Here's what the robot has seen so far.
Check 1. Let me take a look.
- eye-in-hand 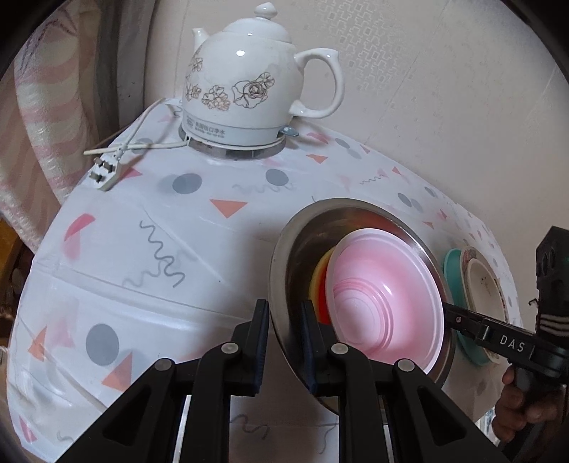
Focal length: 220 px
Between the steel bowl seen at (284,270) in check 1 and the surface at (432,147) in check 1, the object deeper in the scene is the surface at (432,147) in check 1.
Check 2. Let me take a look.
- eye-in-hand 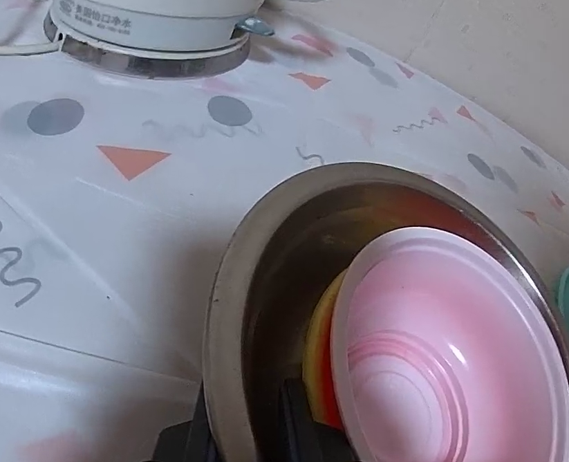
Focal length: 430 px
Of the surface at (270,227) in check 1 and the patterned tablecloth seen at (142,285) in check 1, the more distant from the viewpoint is the surface at (270,227) in check 1.
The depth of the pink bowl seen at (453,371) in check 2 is 16.9 centimetres.
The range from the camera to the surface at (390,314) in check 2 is 16.7 centimetres.
